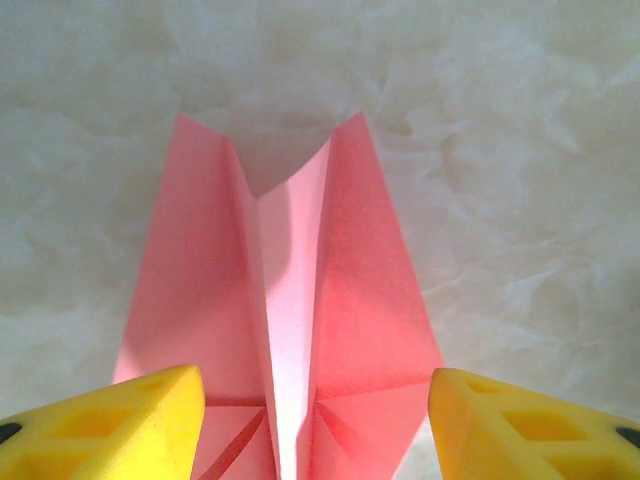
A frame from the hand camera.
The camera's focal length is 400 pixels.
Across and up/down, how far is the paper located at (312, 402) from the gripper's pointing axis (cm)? left 0.1 centimeters; down 4.6 centimeters
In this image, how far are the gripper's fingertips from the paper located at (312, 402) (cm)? 5.9 centimeters
